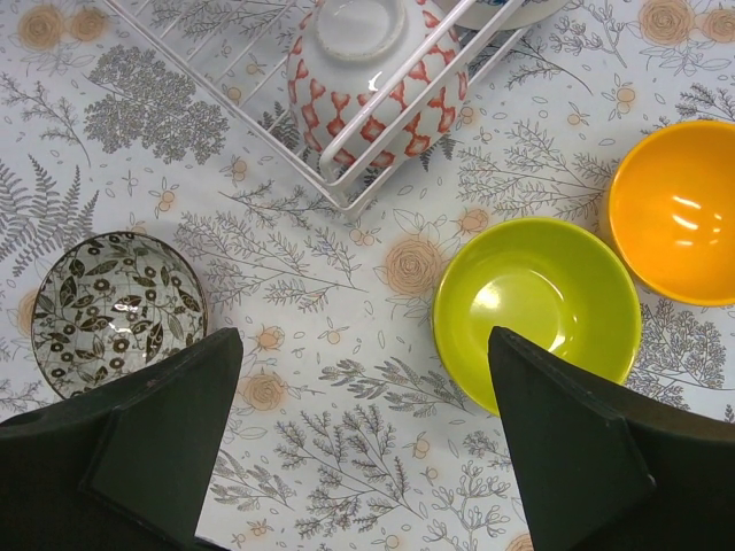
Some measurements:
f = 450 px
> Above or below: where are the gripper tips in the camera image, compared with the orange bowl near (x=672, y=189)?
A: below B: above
A: below
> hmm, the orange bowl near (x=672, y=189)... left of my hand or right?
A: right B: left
A: right
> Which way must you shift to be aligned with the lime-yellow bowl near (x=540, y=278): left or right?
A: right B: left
A: right
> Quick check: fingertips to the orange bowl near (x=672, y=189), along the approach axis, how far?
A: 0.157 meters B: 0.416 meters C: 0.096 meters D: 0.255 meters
A: 0.157 meters
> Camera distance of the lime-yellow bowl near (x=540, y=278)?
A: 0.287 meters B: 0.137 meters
A: 0.287 meters
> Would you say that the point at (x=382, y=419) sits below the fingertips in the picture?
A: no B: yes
B: yes
